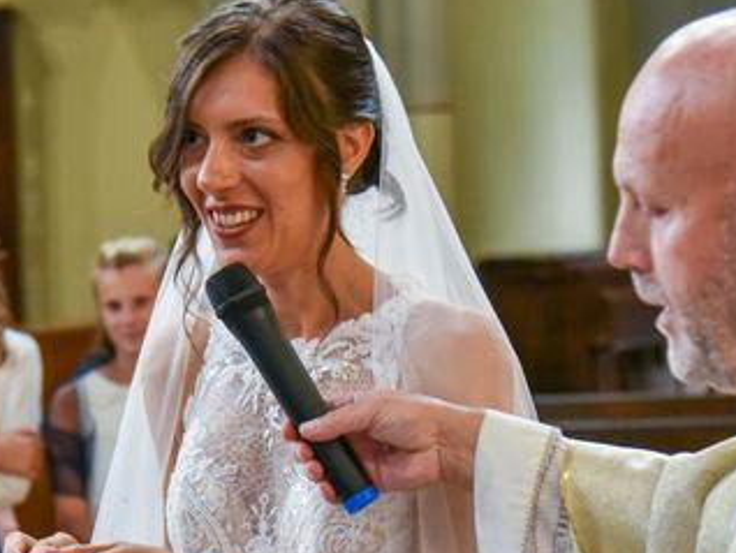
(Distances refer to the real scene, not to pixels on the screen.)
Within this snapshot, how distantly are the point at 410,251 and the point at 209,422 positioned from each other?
388 millimetres

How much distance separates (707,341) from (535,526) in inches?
24.2

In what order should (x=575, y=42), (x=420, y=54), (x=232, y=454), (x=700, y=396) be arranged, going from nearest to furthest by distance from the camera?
(x=232, y=454), (x=700, y=396), (x=420, y=54), (x=575, y=42)

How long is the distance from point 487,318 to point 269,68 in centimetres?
44

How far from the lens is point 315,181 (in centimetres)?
291

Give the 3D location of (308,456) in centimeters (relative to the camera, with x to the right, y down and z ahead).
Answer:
(-7, 21, 252)

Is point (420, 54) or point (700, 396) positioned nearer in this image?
point (700, 396)

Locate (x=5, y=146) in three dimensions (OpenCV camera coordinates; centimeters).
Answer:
(-177, -63, 1064)

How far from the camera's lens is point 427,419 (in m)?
2.60

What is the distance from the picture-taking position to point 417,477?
8.49ft

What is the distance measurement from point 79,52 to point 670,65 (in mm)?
8693

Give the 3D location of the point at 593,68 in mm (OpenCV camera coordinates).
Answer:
(1180, -1091, 11611)

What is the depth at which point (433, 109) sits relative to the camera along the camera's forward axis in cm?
945

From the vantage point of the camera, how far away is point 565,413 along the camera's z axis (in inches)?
285

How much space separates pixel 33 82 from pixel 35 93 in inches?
2.3

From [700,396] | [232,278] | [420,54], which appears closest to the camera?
[232,278]

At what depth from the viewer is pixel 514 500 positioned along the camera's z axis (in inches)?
97.9

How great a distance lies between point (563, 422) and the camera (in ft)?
23.5

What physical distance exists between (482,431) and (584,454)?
5.9 inches

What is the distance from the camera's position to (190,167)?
9.56 feet

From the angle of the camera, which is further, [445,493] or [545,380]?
[545,380]

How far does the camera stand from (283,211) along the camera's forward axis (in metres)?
2.86

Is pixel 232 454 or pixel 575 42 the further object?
pixel 575 42
